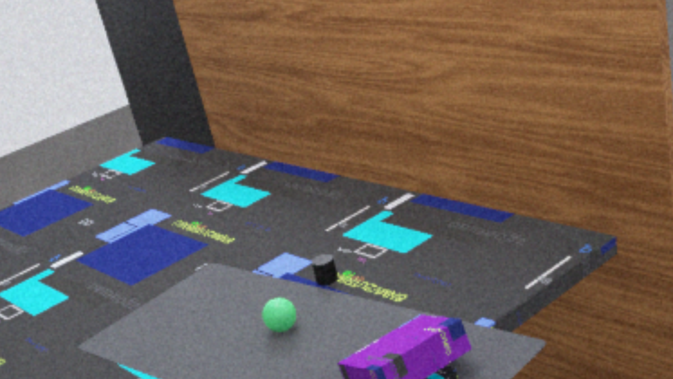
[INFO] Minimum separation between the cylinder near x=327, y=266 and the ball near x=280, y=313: 9.1 centimetres
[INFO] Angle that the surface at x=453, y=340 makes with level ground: 75 deg
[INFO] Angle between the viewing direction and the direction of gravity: 69 deg
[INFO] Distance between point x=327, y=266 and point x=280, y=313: 13.2 centimetres
